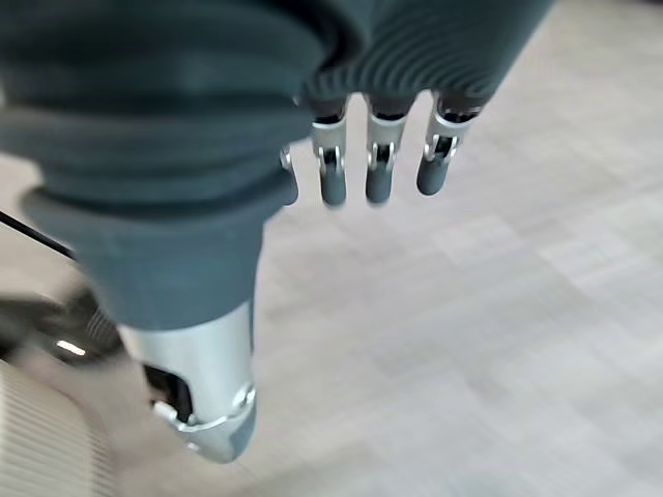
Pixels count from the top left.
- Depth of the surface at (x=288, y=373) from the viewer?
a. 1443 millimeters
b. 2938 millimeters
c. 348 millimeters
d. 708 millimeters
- d
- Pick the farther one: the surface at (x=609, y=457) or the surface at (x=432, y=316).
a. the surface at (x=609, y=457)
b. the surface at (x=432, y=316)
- b
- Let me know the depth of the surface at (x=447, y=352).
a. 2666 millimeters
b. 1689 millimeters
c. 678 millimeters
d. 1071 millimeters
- c
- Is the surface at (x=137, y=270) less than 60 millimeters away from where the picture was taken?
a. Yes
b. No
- b
